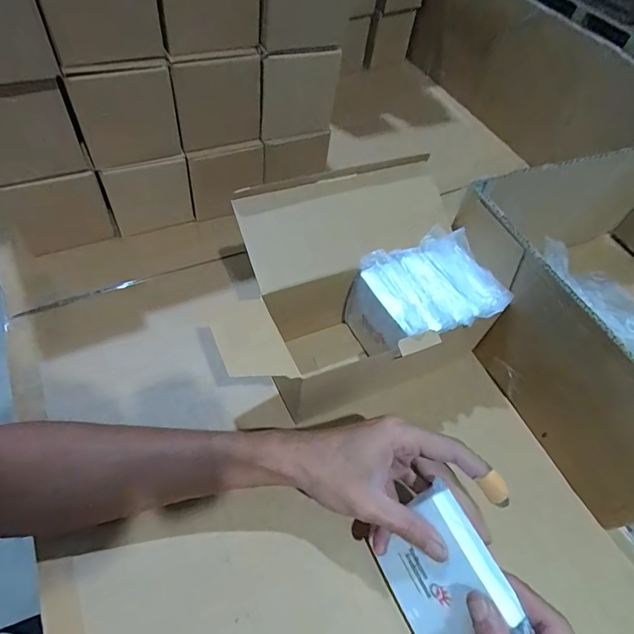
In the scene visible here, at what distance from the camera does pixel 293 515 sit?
14.18 inches

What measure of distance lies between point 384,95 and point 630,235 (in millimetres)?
470

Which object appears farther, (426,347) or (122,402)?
(122,402)

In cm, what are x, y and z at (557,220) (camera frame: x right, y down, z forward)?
(30.5, -12.3, 54.2)

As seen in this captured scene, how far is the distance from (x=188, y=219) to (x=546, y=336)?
0.431 m

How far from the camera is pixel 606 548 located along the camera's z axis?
37.2cm

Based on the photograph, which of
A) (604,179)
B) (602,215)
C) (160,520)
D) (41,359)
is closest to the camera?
(160,520)

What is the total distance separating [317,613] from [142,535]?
5.93 inches

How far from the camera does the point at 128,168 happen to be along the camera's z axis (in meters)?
0.464

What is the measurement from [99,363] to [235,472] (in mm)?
200

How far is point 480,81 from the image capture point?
0.795 meters

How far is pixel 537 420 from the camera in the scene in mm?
417

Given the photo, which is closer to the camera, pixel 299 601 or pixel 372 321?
pixel 299 601

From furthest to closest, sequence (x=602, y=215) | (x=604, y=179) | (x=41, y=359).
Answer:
(x=602, y=215) → (x=604, y=179) → (x=41, y=359)

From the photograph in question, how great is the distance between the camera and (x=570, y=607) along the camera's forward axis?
0.363m

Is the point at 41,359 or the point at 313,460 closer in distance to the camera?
the point at 313,460

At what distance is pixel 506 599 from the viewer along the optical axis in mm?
273

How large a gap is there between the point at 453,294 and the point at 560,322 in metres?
0.092

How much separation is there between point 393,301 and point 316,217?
11.3 centimetres

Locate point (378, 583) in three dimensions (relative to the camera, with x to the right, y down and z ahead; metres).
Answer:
(0.049, 0.213, 0.341)

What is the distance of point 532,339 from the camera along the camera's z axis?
399 mm

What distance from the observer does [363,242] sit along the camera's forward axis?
1.494 feet

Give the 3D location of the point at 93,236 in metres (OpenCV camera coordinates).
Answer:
(-0.261, -0.094, 0.500)
